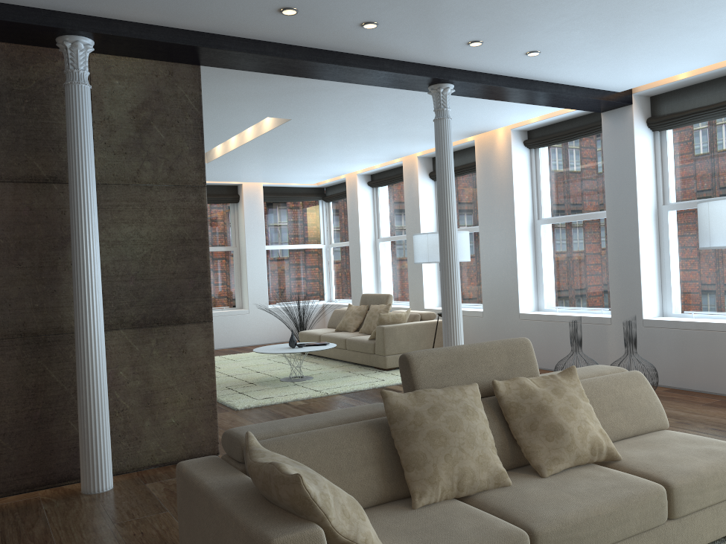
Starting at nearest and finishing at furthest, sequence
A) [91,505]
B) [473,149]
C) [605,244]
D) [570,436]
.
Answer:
[570,436]
[91,505]
[605,244]
[473,149]

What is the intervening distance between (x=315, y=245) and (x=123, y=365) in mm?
8795

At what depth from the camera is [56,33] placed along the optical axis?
4124 mm

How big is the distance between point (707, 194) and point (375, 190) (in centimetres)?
621

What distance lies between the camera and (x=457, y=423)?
9.11 ft

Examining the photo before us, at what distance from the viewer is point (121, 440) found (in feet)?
15.0

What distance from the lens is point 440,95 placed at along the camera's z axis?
224 inches

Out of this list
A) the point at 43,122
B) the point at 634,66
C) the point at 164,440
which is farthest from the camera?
the point at 634,66

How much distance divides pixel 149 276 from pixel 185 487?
2.41m

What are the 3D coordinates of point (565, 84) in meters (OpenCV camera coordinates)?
(1.93, -1.79, 6.27)

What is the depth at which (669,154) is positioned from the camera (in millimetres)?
6846

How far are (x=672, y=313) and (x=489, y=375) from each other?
449cm

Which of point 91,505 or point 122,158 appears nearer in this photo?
point 91,505

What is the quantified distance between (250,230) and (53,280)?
791 cm

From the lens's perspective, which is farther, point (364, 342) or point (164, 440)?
point (364, 342)

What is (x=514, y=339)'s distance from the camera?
3.37m

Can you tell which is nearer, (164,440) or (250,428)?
(250,428)

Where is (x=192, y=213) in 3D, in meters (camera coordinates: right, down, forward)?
(-1.25, -0.43, 4.86)

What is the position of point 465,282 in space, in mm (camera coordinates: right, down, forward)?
(1517, 154, 9733)

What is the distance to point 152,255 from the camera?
15.4ft

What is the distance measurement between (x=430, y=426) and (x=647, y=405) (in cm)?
152

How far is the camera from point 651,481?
2803 millimetres

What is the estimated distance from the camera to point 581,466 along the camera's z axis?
9.84 ft
